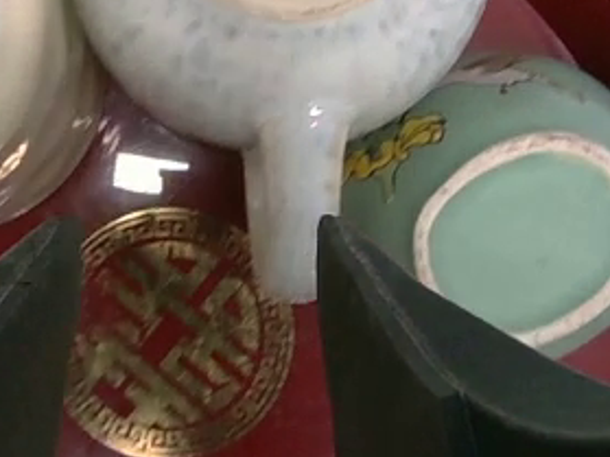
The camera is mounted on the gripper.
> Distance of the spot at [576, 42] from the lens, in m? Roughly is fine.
0.25 m
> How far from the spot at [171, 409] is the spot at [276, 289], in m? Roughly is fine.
0.07 m
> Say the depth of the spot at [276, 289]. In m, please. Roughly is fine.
0.19 m
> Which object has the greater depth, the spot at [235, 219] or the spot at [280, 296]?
the spot at [235, 219]
